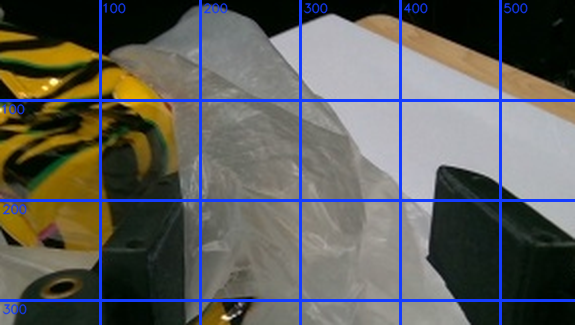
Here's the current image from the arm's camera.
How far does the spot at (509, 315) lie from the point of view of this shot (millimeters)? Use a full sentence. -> Relative to the camera, the spot at (509, 315) sits at a depth of 73 mm.
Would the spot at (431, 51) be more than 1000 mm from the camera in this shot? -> no
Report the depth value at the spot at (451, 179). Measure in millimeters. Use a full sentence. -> In this image, the depth of the spot at (451, 179) is roughly 95 mm.
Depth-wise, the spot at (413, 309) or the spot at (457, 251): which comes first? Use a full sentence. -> Of the spot at (413, 309) and the spot at (457, 251), the shallower in depth is the spot at (457, 251).
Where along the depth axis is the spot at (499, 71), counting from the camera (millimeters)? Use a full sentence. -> The distance between the lens and the spot at (499, 71) is 443 mm.
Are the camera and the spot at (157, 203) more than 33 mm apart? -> yes
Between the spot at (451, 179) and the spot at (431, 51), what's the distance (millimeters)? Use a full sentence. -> The spot at (451, 179) and the spot at (431, 51) sit about 426 mm from each other.
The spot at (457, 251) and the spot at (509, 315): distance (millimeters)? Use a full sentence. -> The segment joining the spot at (457, 251) and the spot at (509, 315) has a length of 20 mm.
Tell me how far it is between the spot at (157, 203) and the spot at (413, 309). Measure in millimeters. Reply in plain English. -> Straight-line distance, the spot at (157, 203) to the spot at (413, 309): 180 mm.
